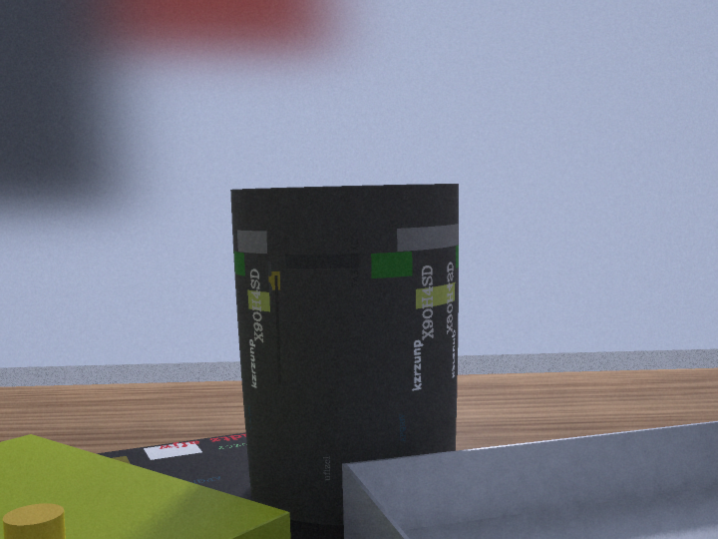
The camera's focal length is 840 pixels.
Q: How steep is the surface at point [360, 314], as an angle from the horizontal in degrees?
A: 89°.
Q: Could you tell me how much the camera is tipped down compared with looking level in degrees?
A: 5°.
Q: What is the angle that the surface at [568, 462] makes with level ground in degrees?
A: 90°.
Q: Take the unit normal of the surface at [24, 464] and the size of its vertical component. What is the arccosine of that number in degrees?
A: 0°.
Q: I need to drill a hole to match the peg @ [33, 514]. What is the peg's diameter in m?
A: 0.018 meters.
